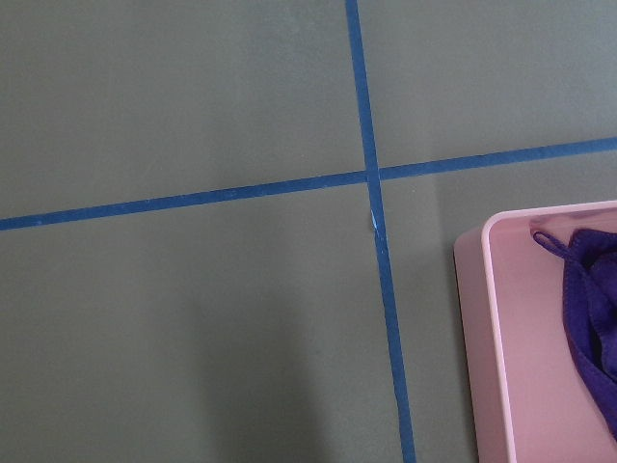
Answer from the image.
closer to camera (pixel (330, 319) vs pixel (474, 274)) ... Pixel (474, 274)
